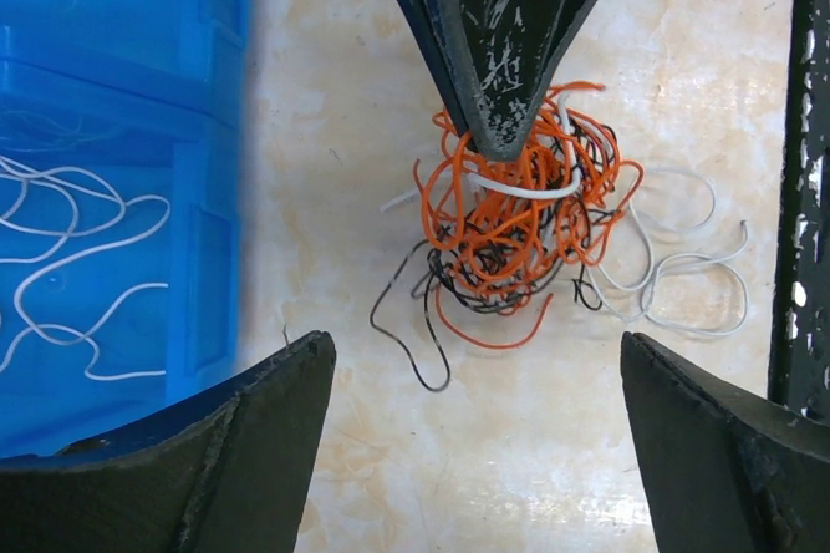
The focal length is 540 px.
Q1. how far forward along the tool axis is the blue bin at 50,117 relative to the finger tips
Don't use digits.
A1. nine centimetres

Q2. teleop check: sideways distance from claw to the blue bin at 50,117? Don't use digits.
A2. sixteen centimetres to the left

